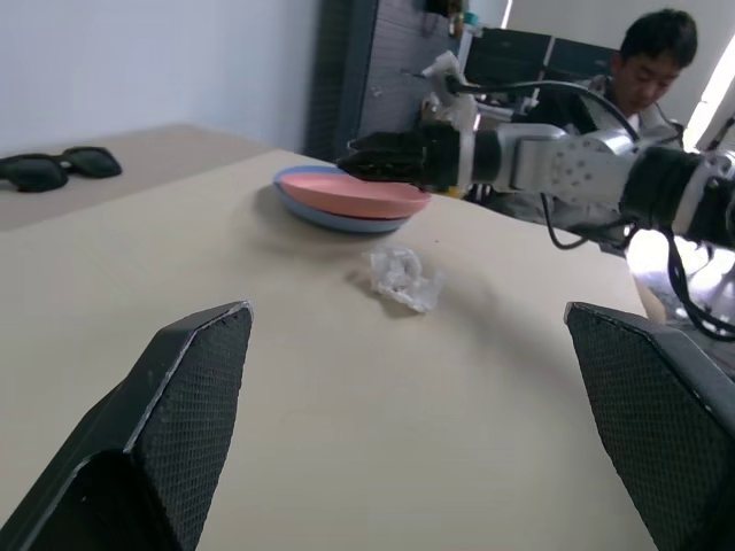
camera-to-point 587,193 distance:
38.4cm
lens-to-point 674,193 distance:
33.7cm
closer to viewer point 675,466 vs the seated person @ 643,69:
point 675,466
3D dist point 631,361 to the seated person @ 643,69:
122.0cm
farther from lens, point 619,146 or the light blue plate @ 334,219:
the light blue plate @ 334,219
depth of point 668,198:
34.0cm
